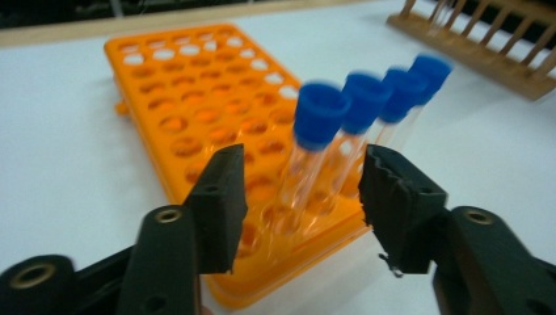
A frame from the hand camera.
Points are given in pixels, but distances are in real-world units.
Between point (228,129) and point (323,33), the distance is 303 millimeters.
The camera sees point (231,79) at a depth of 222 millimeters.
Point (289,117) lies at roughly 201 millimeters from the camera.
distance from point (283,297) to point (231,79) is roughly 158 millimeters
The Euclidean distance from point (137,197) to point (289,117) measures 120 millimeters.
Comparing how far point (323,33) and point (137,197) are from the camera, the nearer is point (137,197).
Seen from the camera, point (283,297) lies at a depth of 162 millimeters.
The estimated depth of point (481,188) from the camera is 239 millimeters.
